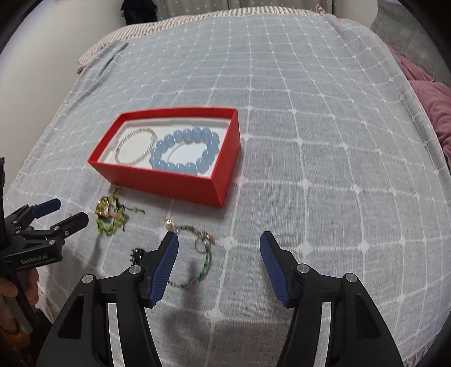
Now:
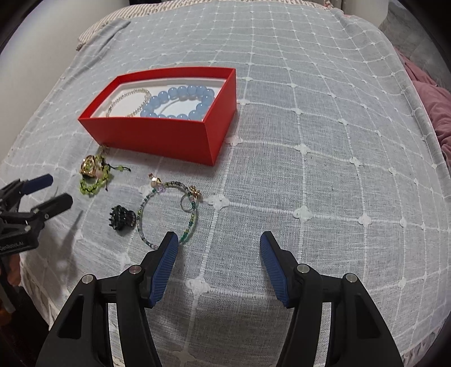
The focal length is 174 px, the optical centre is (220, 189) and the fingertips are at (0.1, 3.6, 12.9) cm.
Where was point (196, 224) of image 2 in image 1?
[210, 264]
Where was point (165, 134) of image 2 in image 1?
[176, 184]
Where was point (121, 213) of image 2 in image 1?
[142, 256]
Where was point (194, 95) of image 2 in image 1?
[199, 138]
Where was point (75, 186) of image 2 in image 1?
[92, 225]
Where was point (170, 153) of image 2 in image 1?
[181, 196]
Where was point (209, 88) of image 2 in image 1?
[214, 131]
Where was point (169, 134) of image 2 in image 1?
[180, 184]
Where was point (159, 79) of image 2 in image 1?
[164, 118]
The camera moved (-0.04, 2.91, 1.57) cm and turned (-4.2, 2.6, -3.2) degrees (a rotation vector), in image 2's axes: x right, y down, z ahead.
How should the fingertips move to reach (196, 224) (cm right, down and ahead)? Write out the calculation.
Same point in image 1: (210, 264)
Lens distortion: too large to triangulate
Estimated depth ~ 14.1 cm
Right of the camera = (x - centre x) * depth / focal length = (196 - 220) * 14.1 / 174 = -1.9 cm
Down from the camera = (y - centre y) * depth / focal length = (224 - 189) * 14.1 / 174 = 2.8 cm
Offset = (right, down, depth) - fingertips = (-1.9, 2.8, 14.1) - (0.1, 3.6, 12.9) = (-2.0, -0.8, 1.2) cm
Between the fingers? maybe
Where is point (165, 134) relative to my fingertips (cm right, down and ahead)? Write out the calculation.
Same point in image 1: (176, 184)
Lens distortion: too large to triangulate
Estimated depth ~ 14.1 cm
Right of the camera ~ -4.8 cm
Down from the camera ~ -4.8 cm
Offset = (right, down, depth) - fingertips = (-4.8, -4.8, 14.1) - (0.1, 3.6, 12.9) = (-4.9, -8.4, 1.2) cm
Between the fingers? no
